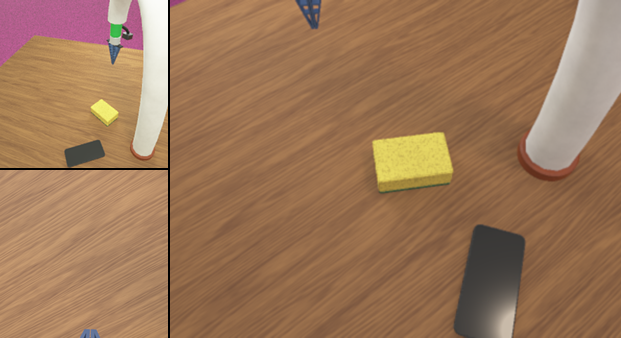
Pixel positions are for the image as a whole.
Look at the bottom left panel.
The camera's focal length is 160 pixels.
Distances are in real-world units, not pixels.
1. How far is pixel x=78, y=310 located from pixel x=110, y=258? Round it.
11 cm
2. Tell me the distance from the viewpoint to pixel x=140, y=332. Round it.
27 cm
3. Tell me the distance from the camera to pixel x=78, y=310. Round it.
27 cm
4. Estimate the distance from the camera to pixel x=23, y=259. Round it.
26 cm
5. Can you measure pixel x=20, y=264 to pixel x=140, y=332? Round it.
24 cm
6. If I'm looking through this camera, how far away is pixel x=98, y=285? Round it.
26 cm
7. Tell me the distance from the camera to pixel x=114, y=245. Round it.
24 cm
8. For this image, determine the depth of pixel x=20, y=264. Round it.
26 cm
